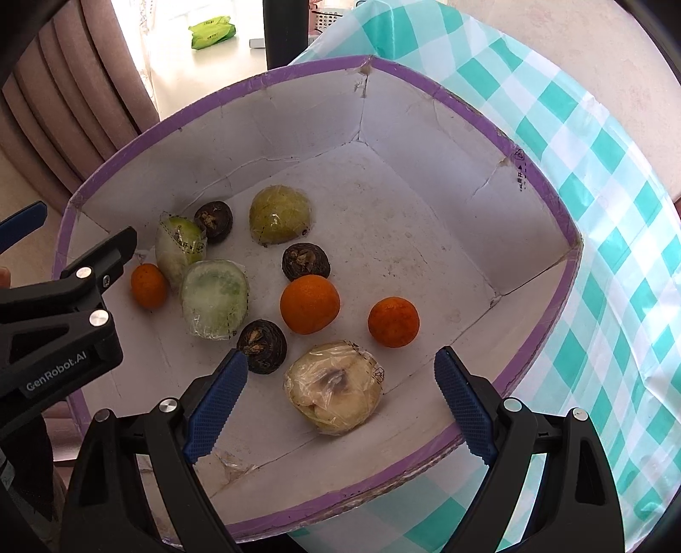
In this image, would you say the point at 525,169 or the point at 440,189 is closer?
the point at 525,169

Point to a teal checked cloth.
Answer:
(596, 255)

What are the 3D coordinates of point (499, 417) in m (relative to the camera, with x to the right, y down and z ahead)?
(0.051, 0.043, 0.065)

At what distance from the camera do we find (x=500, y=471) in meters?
0.044

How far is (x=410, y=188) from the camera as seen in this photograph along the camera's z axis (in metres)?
0.258

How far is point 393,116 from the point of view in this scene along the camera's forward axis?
0.218 metres

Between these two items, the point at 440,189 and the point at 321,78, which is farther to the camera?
the point at 440,189

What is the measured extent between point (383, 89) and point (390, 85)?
1.1cm

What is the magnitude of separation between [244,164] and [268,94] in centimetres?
7.7

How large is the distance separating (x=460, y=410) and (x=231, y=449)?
0.596 feet

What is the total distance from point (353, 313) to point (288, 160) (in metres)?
0.174

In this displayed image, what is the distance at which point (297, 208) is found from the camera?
0.219 m

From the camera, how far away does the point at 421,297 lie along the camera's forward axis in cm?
22.0

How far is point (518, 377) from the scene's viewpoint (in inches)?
3.42

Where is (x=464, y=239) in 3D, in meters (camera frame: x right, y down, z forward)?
(0.118, -0.041, 0.231)

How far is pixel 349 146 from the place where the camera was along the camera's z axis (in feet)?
0.904

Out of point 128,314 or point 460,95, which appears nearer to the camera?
point 128,314

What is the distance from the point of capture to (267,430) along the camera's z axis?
178 millimetres
